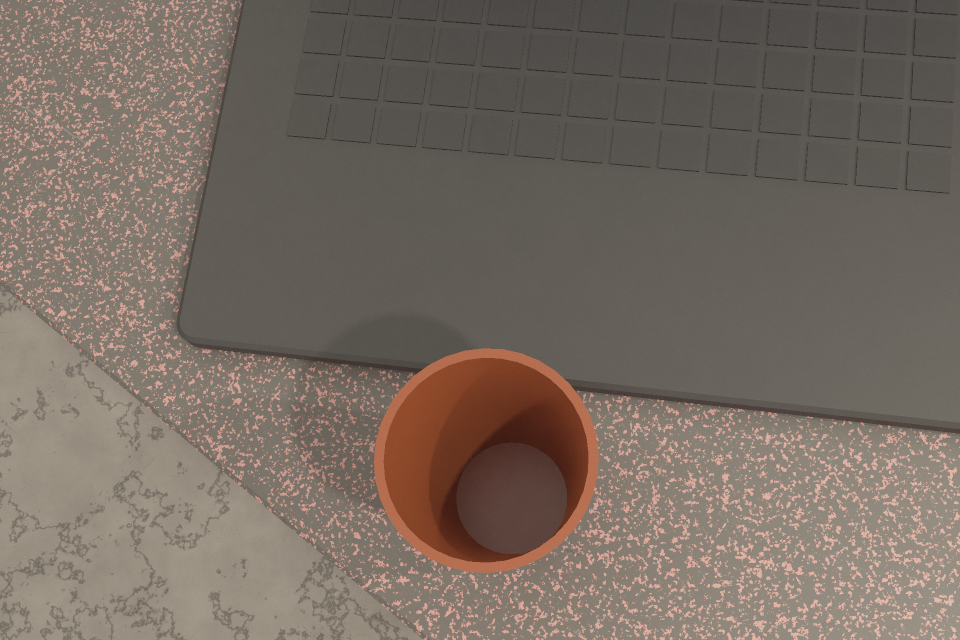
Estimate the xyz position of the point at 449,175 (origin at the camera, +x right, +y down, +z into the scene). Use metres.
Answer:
(-0.012, -0.058, 0.500)

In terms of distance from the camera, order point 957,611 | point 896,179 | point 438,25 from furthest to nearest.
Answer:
1. point 438,25
2. point 896,179
3. point 957,611

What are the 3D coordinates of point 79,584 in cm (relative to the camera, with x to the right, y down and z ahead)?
(-39.1, 25.8, 121.3)

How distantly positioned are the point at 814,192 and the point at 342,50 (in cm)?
20.1

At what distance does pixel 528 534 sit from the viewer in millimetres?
467

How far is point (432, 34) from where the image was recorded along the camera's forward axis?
0.52m

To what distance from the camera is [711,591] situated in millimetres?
458

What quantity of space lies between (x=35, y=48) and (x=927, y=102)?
379 mm

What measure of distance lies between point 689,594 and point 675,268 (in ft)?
0.40

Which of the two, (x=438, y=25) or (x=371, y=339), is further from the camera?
(x=438, y=25)

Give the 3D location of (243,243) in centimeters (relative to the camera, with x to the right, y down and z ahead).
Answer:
(-9.6, -3.1, 50.2)

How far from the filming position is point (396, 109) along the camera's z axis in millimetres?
509

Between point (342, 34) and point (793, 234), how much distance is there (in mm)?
203

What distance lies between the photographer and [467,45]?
0.51 meters

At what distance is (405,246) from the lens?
494mm

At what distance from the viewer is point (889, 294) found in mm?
468

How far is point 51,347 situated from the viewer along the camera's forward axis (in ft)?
4.21

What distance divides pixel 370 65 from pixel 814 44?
18.1 centimetres

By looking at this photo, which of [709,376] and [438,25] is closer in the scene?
[709,376]

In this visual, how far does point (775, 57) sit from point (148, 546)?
0.91 m

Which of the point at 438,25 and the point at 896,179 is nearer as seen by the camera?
the point at 896,179

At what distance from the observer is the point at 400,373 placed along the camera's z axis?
49.3 cm

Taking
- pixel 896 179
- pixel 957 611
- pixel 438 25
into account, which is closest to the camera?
pixel 957 611
